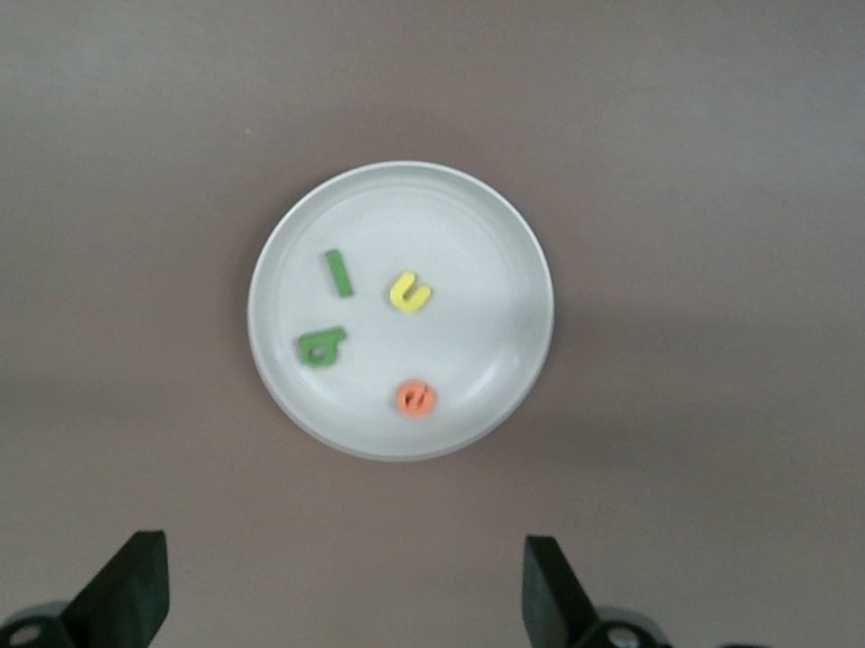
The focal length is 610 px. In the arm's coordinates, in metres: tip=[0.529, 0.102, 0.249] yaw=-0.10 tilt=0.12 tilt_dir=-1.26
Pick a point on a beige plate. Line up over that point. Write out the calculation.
Beige plate: at (488, 248)
Spot straight below the gripper: (353, 331)
Gap right in the picture ≈ 0.091 m
Gap up in the picture ≈ 0.055 m
Picture right, in the arm's axes = (cos(yaw), sin(yaw)) = (cos(-0.10), sin(-0.10)) = (0.995, -0.100)
Picture up, in the arm's axes = (-sin(yaw), cos(yaw)) = (0.100, 0.995)
Move = gap right × picture right + gap up × picture up = 0.091 × (0.995, -0.100) + 0.055 × (0.100, 0.995) = (0.096, 0.046) m
Goal = tip + move = (0.529, 0.102) + (0.096, 0.046) = (0.625, 0.148) m
Distance to move = √(0.096² + 0.046²) = 0.106 m
Lined up before moving (within 0.02 m)? 0.106 ≥ 0.02, so no
